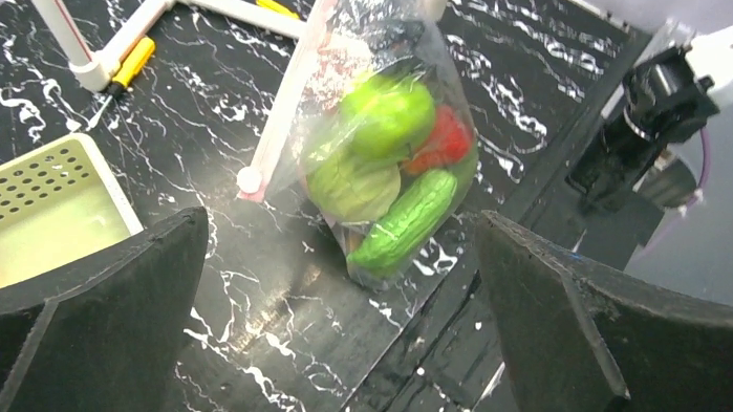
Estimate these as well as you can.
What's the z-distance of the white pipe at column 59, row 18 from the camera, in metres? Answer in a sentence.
The z-distance from the camera to the white pipe at column 59, row 18 is 0.468 metres.
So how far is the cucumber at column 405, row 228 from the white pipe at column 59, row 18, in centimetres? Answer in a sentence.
Measured in 3D, the distance from the cucumber at column 405, row 228 to the white pipe at column 59, row 18 is 41.5 centimetres.
